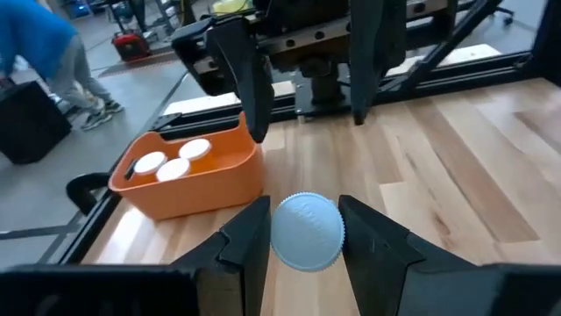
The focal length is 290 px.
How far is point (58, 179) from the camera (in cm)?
224.0
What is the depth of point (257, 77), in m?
0.178
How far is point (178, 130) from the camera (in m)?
0.569
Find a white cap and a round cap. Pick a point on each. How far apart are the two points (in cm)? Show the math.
White cap: pixel (307, 224), depth ≈ 9.4 cm
Round cap: pixel (154, 159), depth ≈ 40.9 cm
Gap across the image ≈ 19.4 cm
Depth gap = 40.9 − 9.4 = 31.5 cm
Total distance = √(gap across the image² + depth gap²) = √(19.4² + 31.5²) = 37.0 cm
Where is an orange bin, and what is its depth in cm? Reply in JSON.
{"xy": [226, 187], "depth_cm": 36.2}
